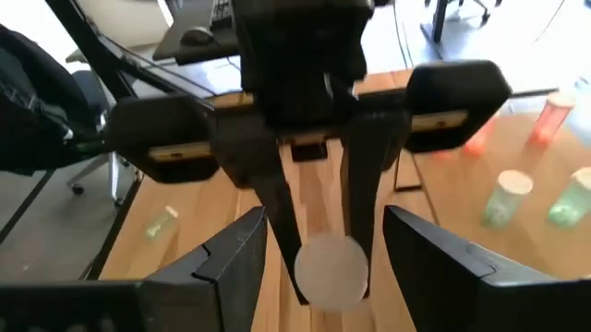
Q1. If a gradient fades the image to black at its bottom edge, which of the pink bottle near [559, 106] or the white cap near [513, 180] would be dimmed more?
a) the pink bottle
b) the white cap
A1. b)

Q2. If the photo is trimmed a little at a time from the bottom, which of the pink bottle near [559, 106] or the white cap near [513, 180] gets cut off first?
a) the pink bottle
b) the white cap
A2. b)

